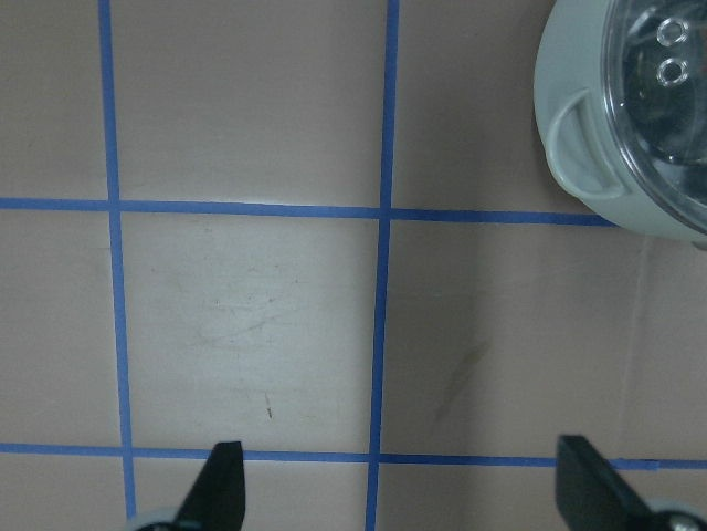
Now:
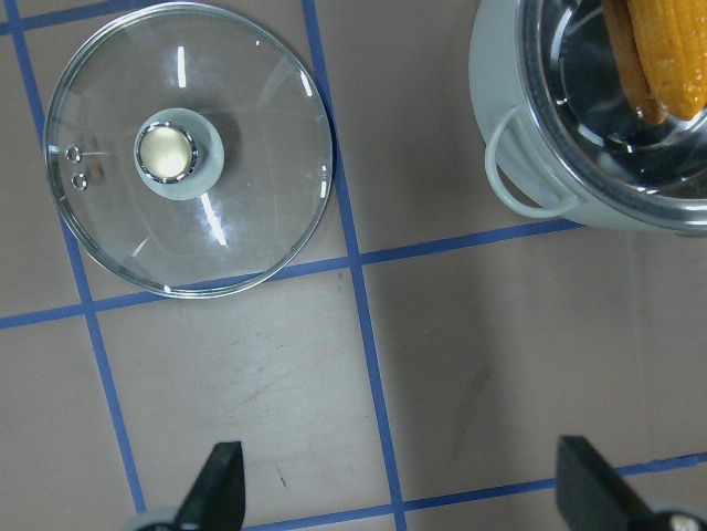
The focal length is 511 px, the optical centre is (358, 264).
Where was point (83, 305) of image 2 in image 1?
[109, 202]
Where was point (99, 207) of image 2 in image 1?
[146, 108]
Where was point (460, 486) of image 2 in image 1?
[436, 448]
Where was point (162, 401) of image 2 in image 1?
[169, 312]
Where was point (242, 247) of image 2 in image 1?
[279, 177]
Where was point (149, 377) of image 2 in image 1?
[160, 287]
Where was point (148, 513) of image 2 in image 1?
[131, 419]
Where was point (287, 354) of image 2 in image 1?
[300, 291]
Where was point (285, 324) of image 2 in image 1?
[304, 262]
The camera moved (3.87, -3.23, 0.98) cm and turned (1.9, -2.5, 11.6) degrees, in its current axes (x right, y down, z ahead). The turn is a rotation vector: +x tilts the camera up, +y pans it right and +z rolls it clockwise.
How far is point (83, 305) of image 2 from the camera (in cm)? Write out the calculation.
Match in image 1: (109, 202)
Lens distortion: small
Corrected for the turn = (109, 202) rotated by (-1.9, 2.5, -11.6) degrees = (131, 268)
Shift in x = 131 - 83 = 48 px
Pixels from centre = 131 - 358 = -227 px
Depth = (focal length * move right - pixels from centre * move ahead) / shift = (511 * 3.87 - (-227) * 0.98) / 48 = (1977.57 - (-222.46)) / 48 = 2200.03 / 48 = 45.8 cm
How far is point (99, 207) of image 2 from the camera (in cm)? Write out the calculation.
Match in image 1: (146, 108)
Lens distortion: small
Corrected for the turn = (146, 108) rotated by (-1.9, 2.5, -11.6) degrees = (149, 171)
Shift in x = 149 - 99 = 50 px
Pixels from centre = 149 - 358 = -209 px
Depth = (focal length * move right - pixels from centre * move ahead) / shift = (511 * 3.87 - (-209) * 0.98) / 50 = (1977.57 - (-204.82)) / 50 = 2182.39 / 50 = 43.6 cm
